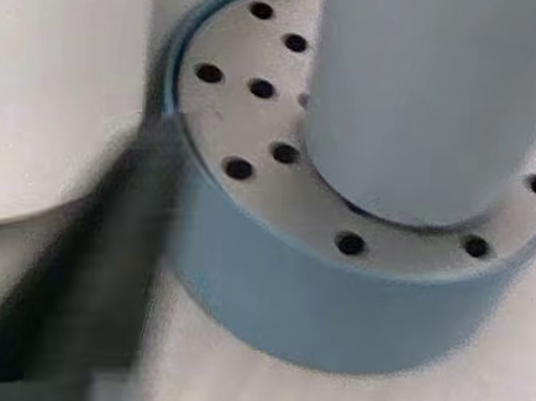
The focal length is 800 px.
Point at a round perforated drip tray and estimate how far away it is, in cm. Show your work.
Pixel: (343, 290)
Edge pixels: (168, 87), (499, 293)
Size in the image = √((499 - 168)² + (293 - 87)²) = 390 px
Physical size ≈ 10.8 cm
Depth = focal length × physical size / size in the image = 800 × 10.8 / 390 = 22.2 cm
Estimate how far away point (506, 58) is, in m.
0.172
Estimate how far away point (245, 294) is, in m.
0.225
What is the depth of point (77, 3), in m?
0.181
